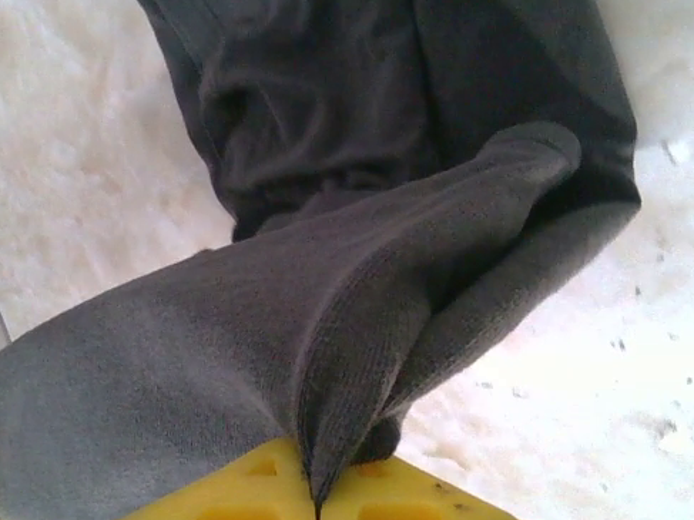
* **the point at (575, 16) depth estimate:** 19 cm
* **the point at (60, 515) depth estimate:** 18 cm
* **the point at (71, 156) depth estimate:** 43 cm
